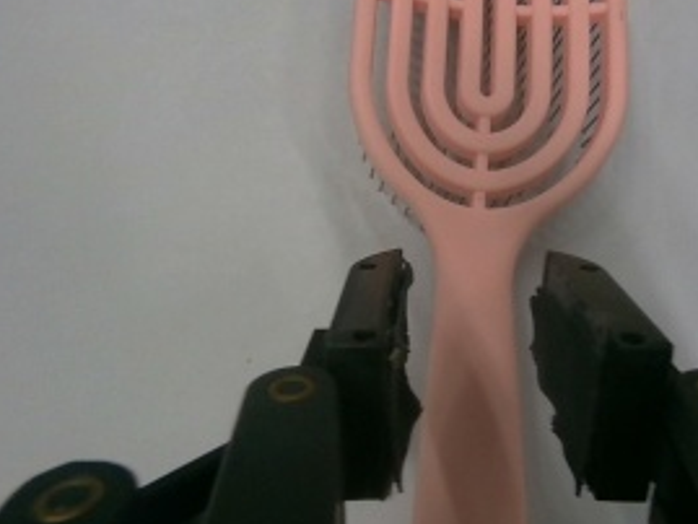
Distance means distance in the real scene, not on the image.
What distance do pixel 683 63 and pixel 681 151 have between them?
0.032 m

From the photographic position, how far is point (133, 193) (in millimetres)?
173

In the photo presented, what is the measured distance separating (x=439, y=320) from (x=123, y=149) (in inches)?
4.25

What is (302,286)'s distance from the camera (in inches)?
6.47

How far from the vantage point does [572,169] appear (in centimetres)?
14.1

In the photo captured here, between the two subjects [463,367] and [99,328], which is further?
[99,328]

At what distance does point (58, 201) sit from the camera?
0.173 metres

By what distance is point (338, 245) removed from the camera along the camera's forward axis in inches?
6.56

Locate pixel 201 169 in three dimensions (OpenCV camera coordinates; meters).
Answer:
(-0.043, -0.027, 0.174)

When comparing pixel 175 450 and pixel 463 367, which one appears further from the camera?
pixel 175 450

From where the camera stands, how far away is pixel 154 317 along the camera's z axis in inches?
6.47

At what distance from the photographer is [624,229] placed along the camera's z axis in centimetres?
16.4

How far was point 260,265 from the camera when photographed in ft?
0.546

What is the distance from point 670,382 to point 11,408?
161 mm

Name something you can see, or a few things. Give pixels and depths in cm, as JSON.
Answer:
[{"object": "brush handle", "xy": [470, 348], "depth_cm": 13.3}]

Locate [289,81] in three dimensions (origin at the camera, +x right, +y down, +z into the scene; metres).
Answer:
(-0.018, -0.056, 0.179)

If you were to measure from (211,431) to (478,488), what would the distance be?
0.076 metres

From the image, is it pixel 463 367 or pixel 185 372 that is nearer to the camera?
pixel 463 367
